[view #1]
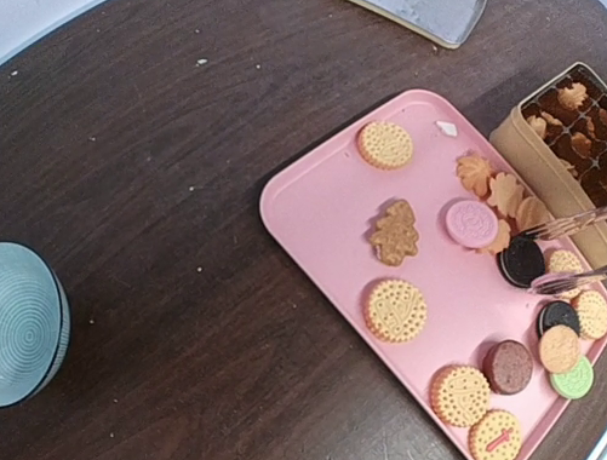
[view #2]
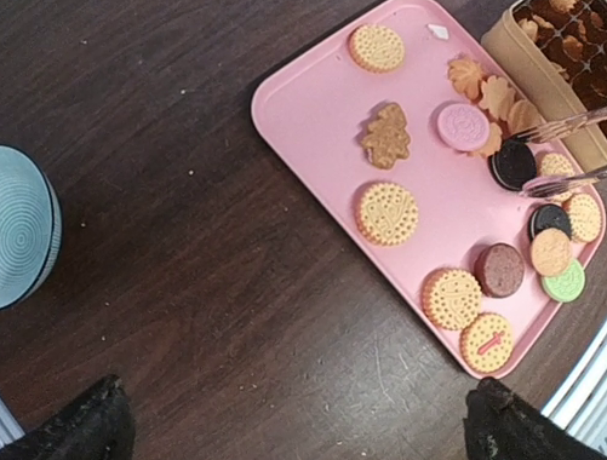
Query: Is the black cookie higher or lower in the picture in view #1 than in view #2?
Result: Lower.
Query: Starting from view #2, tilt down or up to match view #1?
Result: Up.
